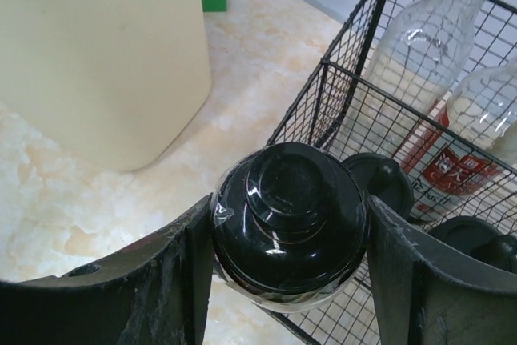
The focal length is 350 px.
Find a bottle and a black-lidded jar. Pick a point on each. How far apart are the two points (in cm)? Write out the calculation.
Bottle: at (496, 112), depth ≈ 21.1 cm
Black-lidded jar: at (289, 206), depth ≈ 11.4 cm
Gap in the image plane ≈ 13.1 cm
Depth gap = 21.1 - 11.4 = 9.7 cm
Total distance = √(gap in the image plane² + depth gap²) = √(13.1² + 9.7²) = 16.3 cm
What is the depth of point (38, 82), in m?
0.238
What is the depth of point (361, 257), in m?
0.128
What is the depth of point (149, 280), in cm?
7.4
